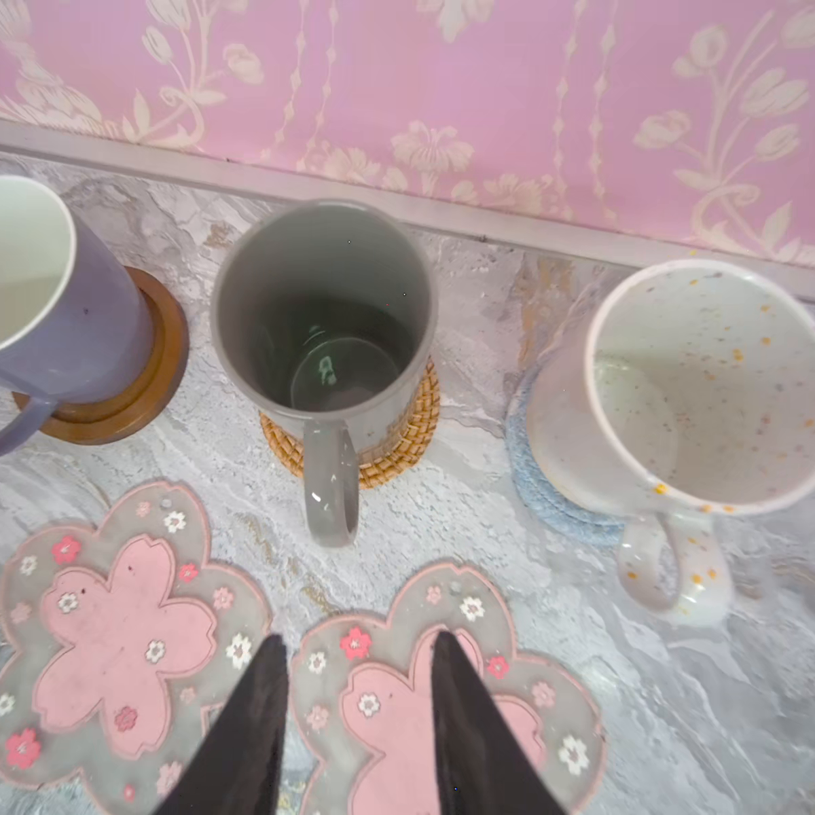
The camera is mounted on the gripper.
Query: how far in front of the tool tip is the brown wooden coaster located at <96, 422>, along the approach
A: 0.09 m
B: 0.18 m
C: 0.04 m
D: 0.36 m
Result: B: 0.18 m
Query: how far in front of the tool tip is the handle located at <703, 601>, along the approach
A: 0.08 m
B: 0.02 m
C: 0.05 m
D: 0.03 m
Result: C: 0.05 m
Query: Tell me whether the brown wooden coaster located at <96, 422> is left or right of the end effector.
A: right
B: left
Result: B: left
Query: Figure out whether the handle located at <703, 601> lies left or right of the hand.
A: right
B: left
Result: A: right
